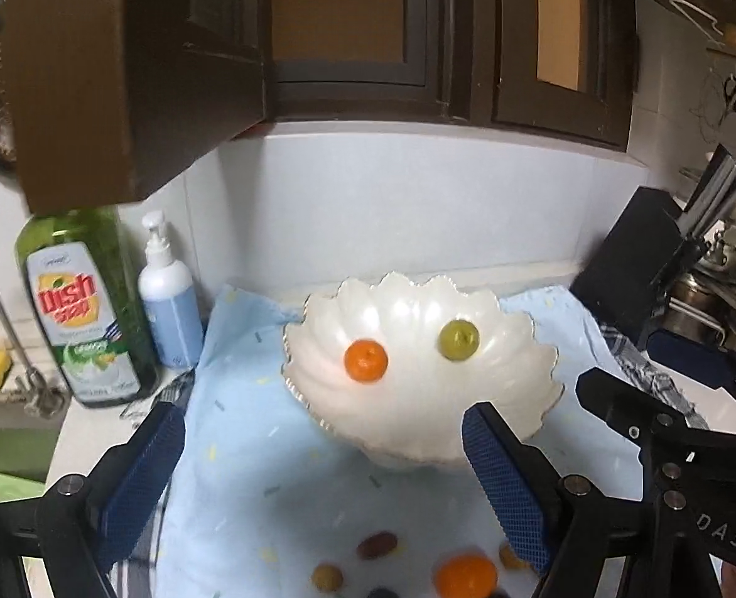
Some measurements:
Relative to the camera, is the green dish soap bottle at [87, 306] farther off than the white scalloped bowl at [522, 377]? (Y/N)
N
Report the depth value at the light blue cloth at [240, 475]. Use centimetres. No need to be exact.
around 30 centimetres
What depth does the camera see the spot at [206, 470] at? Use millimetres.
around 295 millimetres
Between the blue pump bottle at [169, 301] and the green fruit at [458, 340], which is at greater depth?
the green fruit
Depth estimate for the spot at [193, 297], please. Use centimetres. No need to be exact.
around 38 centimetres
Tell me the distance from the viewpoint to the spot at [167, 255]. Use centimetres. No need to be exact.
around 35 centimetres
